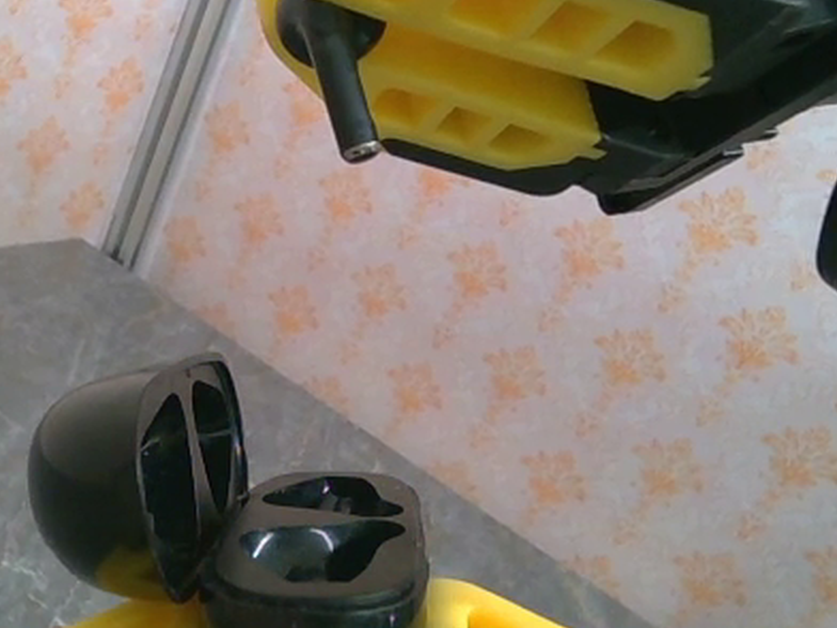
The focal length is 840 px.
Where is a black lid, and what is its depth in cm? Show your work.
Pixel: (137, 477)
Opposite edges: (125, 375), (152, 596)
Size in pixels = √((152 - 125)² + (596 - 375)²) = 223 px
Physical size ≈ 1.9 cm
Depth = focal length × physical size / size in pixels = 840 × 1.9 / 223 = 7.2 cm
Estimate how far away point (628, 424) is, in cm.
67.9
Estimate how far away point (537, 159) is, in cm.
15.5
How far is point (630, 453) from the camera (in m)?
0.681
